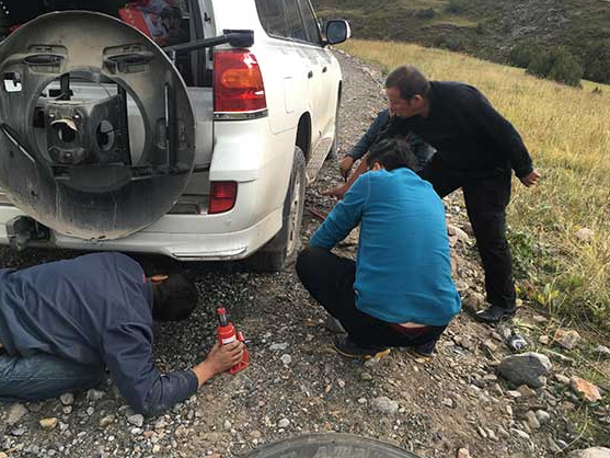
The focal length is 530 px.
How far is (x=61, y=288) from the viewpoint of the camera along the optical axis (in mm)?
2245

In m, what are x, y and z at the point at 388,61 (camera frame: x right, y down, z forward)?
(3.44, -6.91, 21.83)

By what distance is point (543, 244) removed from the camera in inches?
182

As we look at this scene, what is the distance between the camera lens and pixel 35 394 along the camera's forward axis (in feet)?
7.54

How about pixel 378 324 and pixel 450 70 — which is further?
pixel 450 70

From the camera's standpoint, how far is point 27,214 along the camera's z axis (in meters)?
2.44

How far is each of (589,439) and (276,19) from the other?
112 inches

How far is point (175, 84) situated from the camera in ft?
7.28

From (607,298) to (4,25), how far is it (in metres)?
4.45

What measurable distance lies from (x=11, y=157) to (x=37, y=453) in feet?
4.25

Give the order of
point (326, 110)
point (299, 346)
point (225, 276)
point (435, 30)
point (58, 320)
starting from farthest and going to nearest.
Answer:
1. point (435, 30)
2. point (326, 110)
3. point (225, 276)
4. point (299, 346)
5. point (58, 320)

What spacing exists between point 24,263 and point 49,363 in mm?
1395

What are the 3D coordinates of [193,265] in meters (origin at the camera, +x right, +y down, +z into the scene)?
(-0.74, 0.24, 3.49)

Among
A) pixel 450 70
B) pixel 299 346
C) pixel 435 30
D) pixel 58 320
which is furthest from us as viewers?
pixel 435 30

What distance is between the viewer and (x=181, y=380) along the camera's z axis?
2.33m

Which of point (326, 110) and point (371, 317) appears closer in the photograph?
point (371, 317)

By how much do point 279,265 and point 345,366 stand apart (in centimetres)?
92

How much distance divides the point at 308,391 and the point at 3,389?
4.38ft

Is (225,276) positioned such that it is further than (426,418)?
Yes

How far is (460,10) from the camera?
70101 millimetres

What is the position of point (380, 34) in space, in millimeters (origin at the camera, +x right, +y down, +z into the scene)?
(9066, -23346, 63333)

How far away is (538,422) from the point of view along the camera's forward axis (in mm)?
2545

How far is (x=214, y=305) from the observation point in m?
3.15
